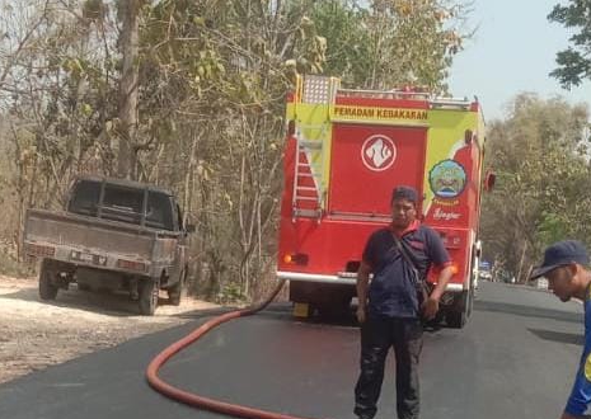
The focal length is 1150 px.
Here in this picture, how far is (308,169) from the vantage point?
15556mm

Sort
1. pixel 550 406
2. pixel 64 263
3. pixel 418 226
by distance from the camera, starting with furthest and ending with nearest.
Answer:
pixel 64 263 > pixel 550 406 > pixel 418 226

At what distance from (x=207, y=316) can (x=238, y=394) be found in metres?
9.34

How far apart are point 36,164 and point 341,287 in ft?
39.8

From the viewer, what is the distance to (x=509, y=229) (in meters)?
74.0

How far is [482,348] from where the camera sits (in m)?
14.7

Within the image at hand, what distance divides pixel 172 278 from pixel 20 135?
896cm

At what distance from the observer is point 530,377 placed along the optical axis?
12055mm

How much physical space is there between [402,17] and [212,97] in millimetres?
4656

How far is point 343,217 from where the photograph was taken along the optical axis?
50.8ft

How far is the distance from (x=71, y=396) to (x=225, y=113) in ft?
50.6

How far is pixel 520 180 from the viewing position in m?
62.8

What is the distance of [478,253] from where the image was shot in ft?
65.1

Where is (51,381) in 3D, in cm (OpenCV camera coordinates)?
(-209, 148, 992)

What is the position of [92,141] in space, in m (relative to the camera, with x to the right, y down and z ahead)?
(-4.26, -1.40, 24.68)

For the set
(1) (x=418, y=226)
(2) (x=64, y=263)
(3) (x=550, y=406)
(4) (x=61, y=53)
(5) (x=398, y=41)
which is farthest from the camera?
(5) (x=398, y=41)

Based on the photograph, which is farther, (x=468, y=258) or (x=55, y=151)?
(x=55, y=151)

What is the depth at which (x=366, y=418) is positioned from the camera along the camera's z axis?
8204 mm

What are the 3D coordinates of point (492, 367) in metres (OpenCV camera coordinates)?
(2.20, 1.76, 12.67)

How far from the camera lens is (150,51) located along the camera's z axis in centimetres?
2263

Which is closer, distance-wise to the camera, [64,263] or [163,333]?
[163,333]

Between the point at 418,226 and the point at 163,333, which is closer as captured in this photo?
the point at 418,226

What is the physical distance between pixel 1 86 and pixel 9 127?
1.65 m
